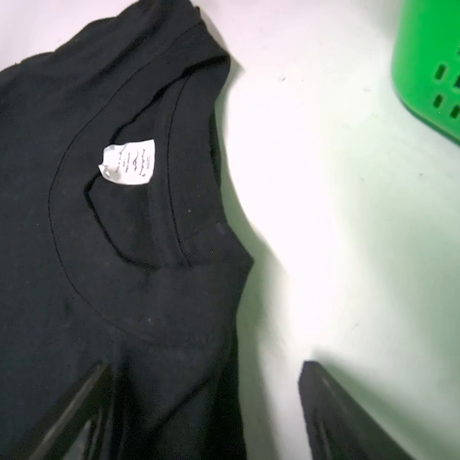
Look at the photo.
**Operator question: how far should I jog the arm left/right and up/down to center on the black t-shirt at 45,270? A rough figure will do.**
81 millimetres left; 10 millimetres up

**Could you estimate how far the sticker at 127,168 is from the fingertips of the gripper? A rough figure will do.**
about 101 millimetres

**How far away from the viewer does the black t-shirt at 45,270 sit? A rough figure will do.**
about 133 millimetres

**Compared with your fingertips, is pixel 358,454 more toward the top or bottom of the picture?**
bottom

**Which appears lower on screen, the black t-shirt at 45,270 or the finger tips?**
the finger tips

